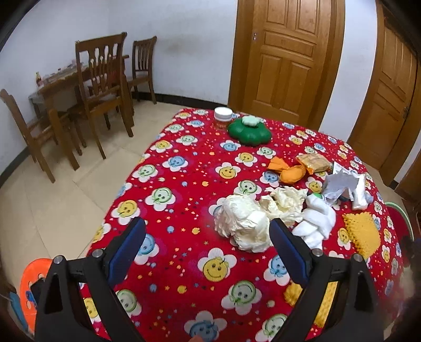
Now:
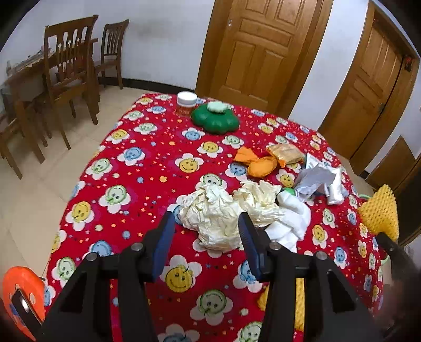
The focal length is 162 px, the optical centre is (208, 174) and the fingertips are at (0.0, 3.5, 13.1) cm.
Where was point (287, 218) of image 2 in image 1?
[314, 218]
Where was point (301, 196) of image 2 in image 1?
[327, 201]
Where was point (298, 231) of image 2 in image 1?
[323, 230]
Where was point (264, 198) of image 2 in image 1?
[286, 202]
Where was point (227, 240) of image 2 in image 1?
[259, 237]
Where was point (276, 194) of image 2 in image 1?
[304, 198]
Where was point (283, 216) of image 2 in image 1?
[310, 216]
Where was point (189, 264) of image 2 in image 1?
[225, 256]
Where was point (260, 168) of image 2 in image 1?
[291, 175]
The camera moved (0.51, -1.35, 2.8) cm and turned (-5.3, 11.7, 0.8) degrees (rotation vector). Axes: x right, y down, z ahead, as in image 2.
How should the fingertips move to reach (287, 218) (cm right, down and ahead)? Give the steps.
Match in image 1: (314, 218)
Lens distortion: too large to triangulate
Estimated depth ≈ 16.2 cm
Right of the camera ≈ 8.9 cm
Down from the camera ≈ 5.0 cm
Offset = (right, down, depth) - fingertips = (8.9, 5.0, 16.2) - (0.0, 3.5, 13.1) = (8.9, 1.5, 3.1) cm
Would closing now pinch that exact spot? no
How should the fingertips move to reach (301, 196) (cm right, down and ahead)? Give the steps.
Match in image 1: (327, 201)
Lens distortion: too large to triangulate
Estimated depth ≈ 21.3 cm
Right of the camera ≈ 13.8 cm
Down from the camera ≈ 3.4 cm
Offset = (right, down, depth) - fingertips = (13.8, 3.4, 21.3) - (0.0, 3.5, 13.1) = (13.8, -0.1, 8.2) cm
Would closing now pinch that exact spot? no
